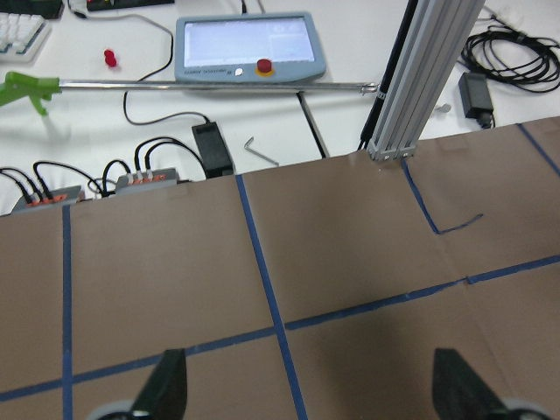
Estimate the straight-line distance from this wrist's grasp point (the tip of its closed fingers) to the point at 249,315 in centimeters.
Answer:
33.6

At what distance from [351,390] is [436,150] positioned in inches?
15.14

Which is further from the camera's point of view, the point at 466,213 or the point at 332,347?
the point at 466,213

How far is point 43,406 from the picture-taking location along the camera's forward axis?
0.42 m

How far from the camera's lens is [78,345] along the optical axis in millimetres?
458

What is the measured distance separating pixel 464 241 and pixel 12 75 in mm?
719

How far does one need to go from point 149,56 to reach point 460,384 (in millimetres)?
855

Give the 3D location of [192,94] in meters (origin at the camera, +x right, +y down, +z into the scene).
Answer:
(-0.172, -0.225, 0.776)

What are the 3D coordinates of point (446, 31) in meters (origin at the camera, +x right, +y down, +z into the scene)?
(0.175, -0.193, 0.431)

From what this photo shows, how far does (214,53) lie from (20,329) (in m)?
0.59

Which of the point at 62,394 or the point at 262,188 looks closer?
the point at 62,394

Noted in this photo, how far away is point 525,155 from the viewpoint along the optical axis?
0.64m

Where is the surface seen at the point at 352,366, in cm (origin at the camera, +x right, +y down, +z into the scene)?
(7.9, 17.6, 46.1)

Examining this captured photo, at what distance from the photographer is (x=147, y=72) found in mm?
799

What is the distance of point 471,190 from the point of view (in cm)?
59.9

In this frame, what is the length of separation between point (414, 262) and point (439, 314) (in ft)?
0.23

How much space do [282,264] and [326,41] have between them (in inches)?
23.10

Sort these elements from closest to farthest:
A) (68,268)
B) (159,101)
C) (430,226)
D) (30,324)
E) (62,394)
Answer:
1. (62,394)
2. (30,324)
3. (68,268)
4. (430,226)
5. (159,101)

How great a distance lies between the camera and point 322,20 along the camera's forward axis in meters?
0.94

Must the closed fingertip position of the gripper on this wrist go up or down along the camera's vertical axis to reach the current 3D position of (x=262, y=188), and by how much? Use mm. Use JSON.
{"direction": "up", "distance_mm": 91}

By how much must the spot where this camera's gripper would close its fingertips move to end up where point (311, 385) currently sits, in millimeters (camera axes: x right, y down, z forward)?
(20, 134, 288)

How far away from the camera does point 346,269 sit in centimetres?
52.3

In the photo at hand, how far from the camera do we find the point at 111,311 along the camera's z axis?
0.48 metres

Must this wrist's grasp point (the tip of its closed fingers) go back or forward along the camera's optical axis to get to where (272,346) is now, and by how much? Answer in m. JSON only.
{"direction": "forward", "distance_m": 0.307}

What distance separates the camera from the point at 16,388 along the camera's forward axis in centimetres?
43.1

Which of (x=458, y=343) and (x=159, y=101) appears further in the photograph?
(x=159, y=101)

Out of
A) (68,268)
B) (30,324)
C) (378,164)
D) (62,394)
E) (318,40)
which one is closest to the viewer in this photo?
(62,394)
